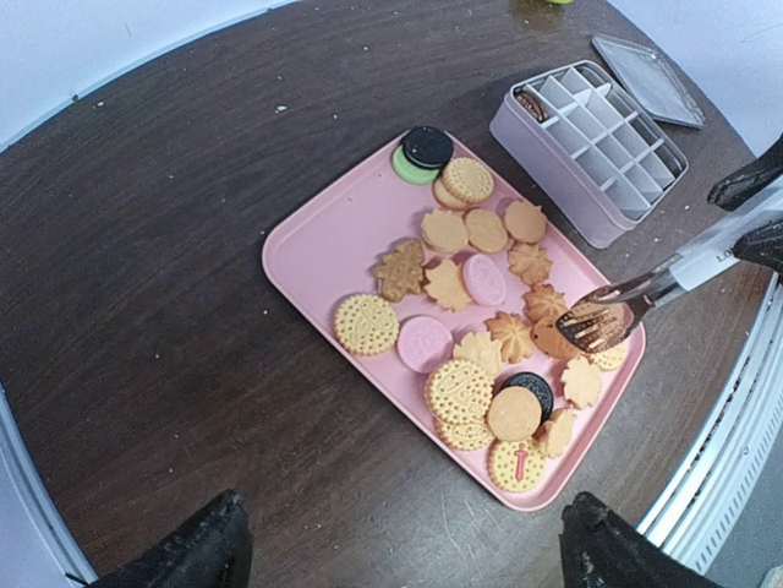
### If you flipped this picture across its horizontal axis, on which side of the handle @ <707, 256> would the round golden cookie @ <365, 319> be: left or right?
left

### If this image is rotated 90 degrees counterclockwise, would the handle end up above or below the gripper?
above

### To get the white divided box @ <596, 146> more centred, should the arm rotate the camera a bit left?
no

